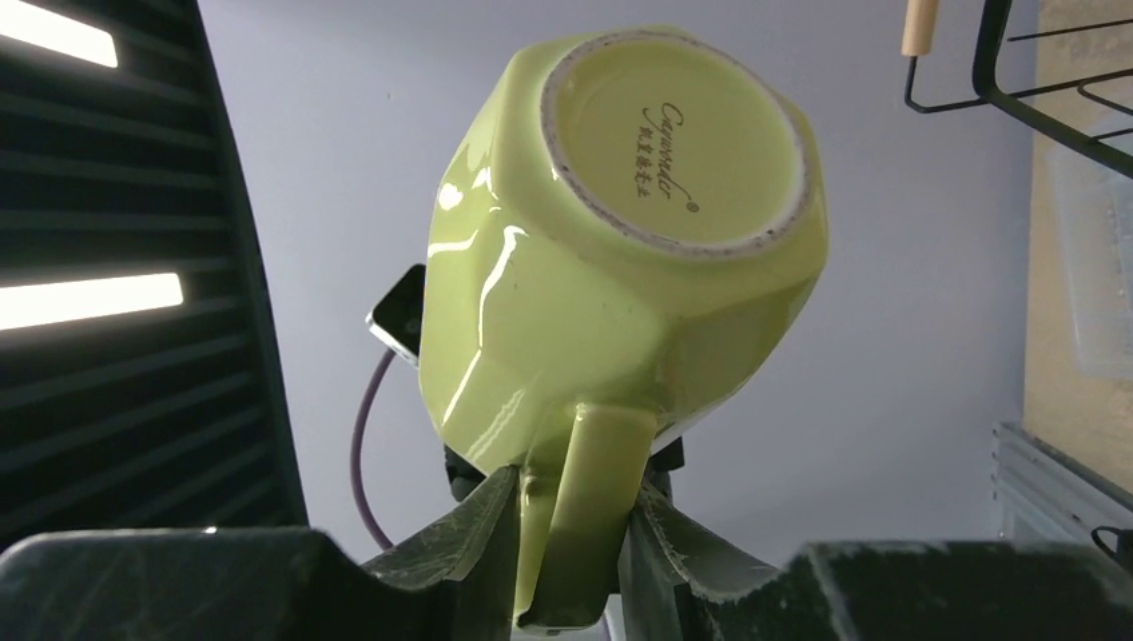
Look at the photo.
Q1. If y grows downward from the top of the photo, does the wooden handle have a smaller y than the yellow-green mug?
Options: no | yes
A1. yes

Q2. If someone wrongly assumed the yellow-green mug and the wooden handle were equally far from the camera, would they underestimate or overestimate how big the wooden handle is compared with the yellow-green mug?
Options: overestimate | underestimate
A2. underestimate

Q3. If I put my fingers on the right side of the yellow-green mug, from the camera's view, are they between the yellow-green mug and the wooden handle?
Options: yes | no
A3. yes

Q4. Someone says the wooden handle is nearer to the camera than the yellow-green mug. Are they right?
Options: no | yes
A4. no

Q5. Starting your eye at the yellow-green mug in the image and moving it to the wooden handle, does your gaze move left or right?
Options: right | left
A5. right

